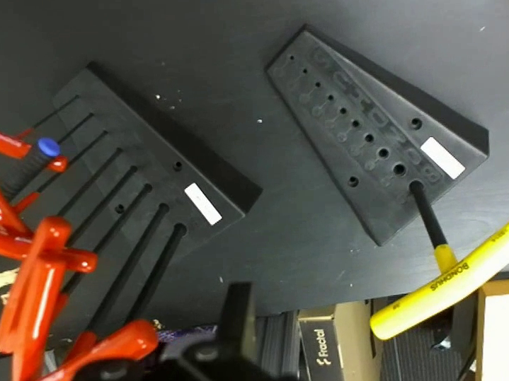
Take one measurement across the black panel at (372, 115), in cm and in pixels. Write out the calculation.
Physical span ~ 19.4 cm
Edge pixels: (300, 28), (440, 197)
Apparent span = sqrt((440 - 300)**2 + (197 - 28)**2) = 219 px
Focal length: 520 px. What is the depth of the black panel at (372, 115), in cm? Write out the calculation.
Distance = focal length * physical span / apparent span = 520 * 19.4 / 219 = 46.1 cm
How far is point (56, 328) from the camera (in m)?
0.620
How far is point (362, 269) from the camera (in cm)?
57.6
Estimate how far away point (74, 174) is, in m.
0.520
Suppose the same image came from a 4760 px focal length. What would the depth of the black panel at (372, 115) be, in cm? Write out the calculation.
Distance = focal length * physical span / apparent span = 4760 * 19.4 / 219 = 421.7 cm
